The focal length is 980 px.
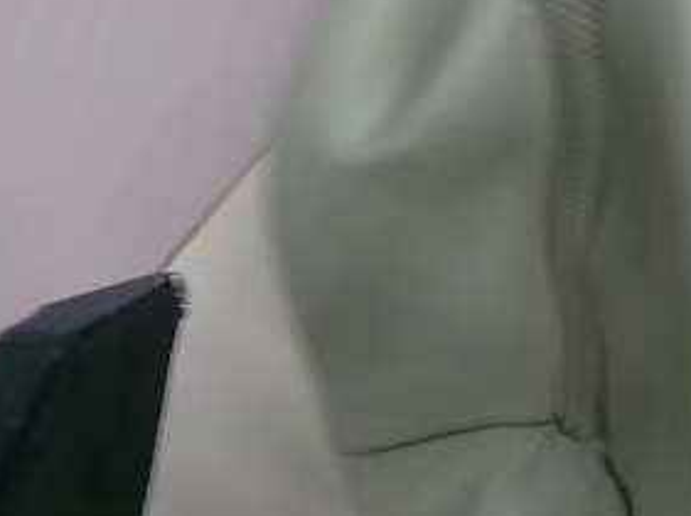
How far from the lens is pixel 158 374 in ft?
0.326

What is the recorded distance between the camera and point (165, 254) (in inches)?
12.84

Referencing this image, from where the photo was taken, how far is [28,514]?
0.070 meters

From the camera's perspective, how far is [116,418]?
86mm

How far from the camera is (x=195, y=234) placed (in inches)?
12.91

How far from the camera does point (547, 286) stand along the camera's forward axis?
5.09 inches

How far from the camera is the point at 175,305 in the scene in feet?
0.347

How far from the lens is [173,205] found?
1.109ft
